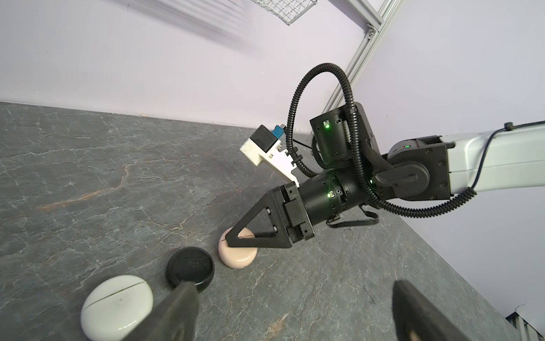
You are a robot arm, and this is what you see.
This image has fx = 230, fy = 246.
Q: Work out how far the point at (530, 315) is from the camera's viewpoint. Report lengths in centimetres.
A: 51.3 cm
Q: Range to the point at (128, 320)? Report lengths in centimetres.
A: 20.4 cm
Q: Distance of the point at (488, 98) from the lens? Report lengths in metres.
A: 0.536 m
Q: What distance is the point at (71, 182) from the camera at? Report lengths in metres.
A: 0.296 m
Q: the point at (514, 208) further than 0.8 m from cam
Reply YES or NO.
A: NO
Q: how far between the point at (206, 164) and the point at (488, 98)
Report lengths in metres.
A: 0.690 m
